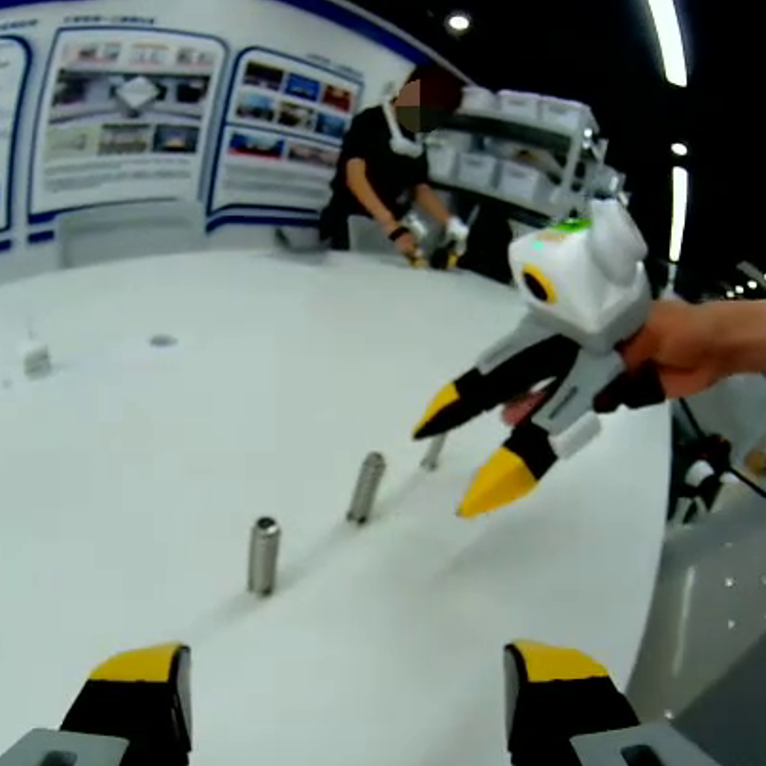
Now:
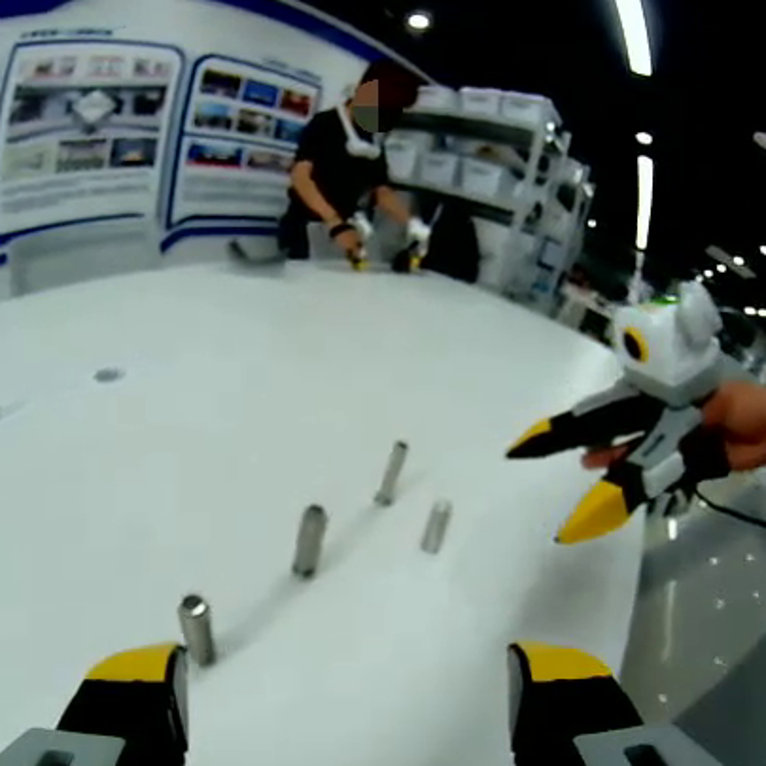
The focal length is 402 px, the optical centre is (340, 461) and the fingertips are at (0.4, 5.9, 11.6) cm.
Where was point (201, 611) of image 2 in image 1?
[273, 532]
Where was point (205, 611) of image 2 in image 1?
[276, 533]
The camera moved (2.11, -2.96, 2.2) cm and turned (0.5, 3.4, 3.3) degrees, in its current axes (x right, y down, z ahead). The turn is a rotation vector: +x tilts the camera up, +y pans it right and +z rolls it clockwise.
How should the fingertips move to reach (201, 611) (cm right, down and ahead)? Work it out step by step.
Same point in image 1: (273, 532)
Lens distortion: too large to triangulate
Depth by eye ≈ 16.7 cm
Right of the camera ≈ -6.4 cm
Down from the camera ≈ 6.9 cm
From the fingertips = (right, down, depth) − fingertips = (-6.4, 6.9, 16.7) − (0.4, 5.9, 11.6) = (-6.8, 1.0, 5.1) cm
Between the fingers? no
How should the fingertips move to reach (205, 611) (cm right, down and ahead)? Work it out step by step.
Same point in image 1: (276, 533)
Lens distortion: too large to triangulate
Depth by eye ≈ 16.9 cm
Right of the camera ≈ -6.3 cm
Down from the camera ≈ 7.0 cm
From the fingertips = (right, down, depth) − fingertips = (-6.3, 7.0, 16.9) − (0.4, 5.9, 11.6) = (-6.7, 1.1, 5.3) cm
Between the fingers? no
